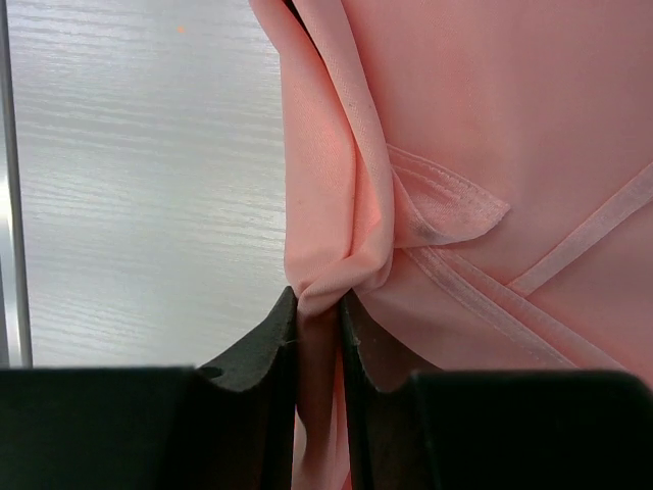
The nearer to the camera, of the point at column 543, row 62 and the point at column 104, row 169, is the point at column 543, row 62.
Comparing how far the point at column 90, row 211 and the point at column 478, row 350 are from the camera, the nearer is the point at column 478, row 350.
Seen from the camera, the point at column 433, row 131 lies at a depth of 13 centimetres.
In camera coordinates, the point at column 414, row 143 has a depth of 14 centimetres.
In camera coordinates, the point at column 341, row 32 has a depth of 13 centimetres.
